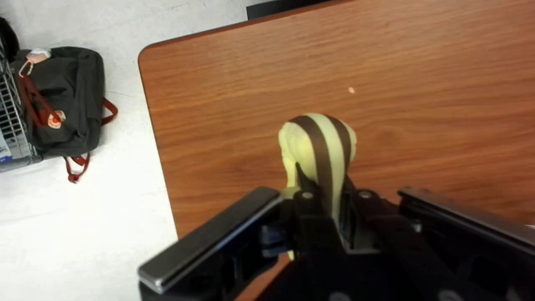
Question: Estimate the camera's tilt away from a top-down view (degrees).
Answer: 15

